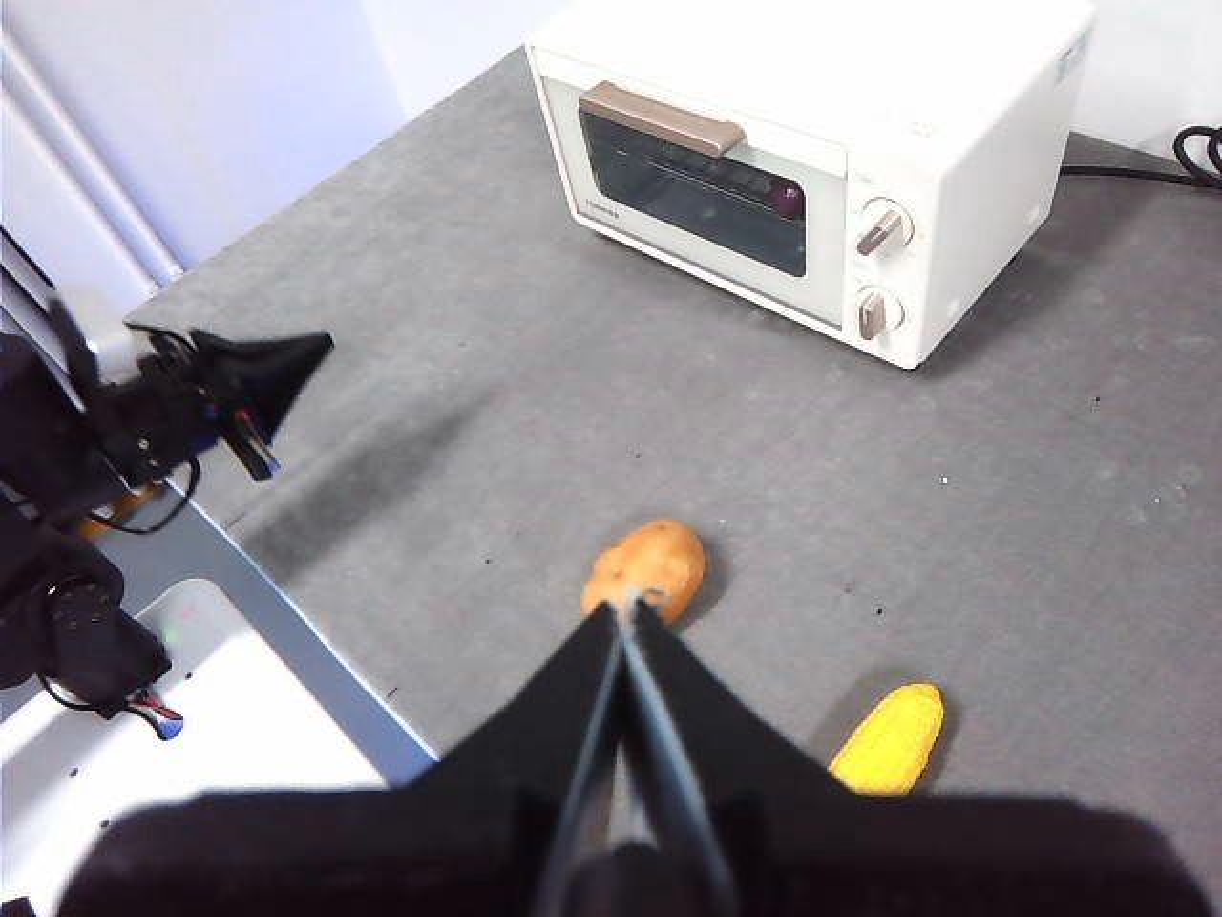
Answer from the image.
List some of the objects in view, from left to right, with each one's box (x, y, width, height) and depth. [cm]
- white toaster oven: [527, 0, 565, 369]; 54.1 cm
- orange potato: [580, 520, 126, 103]; 54.7 cm
- yellow corn: [829, 684, 114, 111]; 47.1 cm

